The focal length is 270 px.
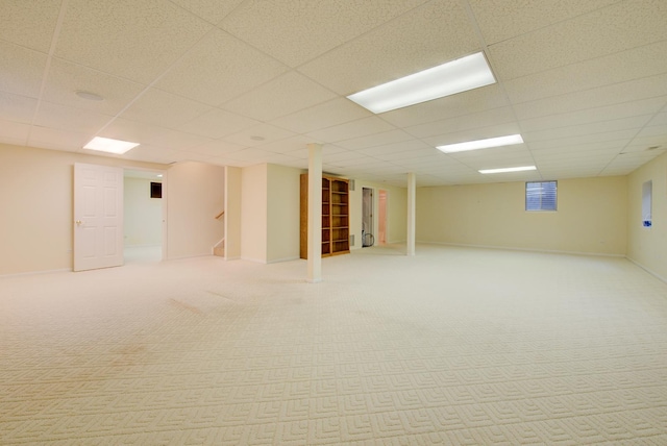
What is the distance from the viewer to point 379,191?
11.5 metres

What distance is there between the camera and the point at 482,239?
1034cm

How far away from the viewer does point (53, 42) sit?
1.95 meters

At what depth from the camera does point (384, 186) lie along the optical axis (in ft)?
36.0

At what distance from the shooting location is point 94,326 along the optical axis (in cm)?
286

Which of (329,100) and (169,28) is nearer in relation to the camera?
(169,28)

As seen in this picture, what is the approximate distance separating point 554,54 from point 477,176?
7235 mm

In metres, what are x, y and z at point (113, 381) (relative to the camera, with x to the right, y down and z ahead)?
(-1.56, 1.13, 1.94)

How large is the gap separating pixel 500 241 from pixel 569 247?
1.89 metres

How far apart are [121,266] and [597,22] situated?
822 centimetres

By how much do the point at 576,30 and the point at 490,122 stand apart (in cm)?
192

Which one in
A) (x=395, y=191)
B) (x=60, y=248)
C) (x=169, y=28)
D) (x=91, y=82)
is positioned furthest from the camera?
(x=395, y=191)

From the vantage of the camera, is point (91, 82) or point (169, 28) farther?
point (91, 82)

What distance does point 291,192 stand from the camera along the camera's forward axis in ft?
24.1

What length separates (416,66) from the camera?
88.2 inches

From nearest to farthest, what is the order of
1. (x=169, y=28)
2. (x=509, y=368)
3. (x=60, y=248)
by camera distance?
(x=169, y=28) → (x=509, y=368) → (x=60, y=248)

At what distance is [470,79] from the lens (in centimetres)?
259

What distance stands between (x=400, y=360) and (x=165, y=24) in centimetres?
297

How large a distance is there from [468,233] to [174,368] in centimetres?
1073

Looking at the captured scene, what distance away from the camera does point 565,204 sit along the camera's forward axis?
8.77m

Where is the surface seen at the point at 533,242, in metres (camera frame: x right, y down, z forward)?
(6.78, 0.65, 9.29)

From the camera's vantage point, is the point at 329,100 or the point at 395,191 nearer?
the point at 329,100

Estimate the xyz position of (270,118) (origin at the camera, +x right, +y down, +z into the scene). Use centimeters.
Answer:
(-81, -134, 350)
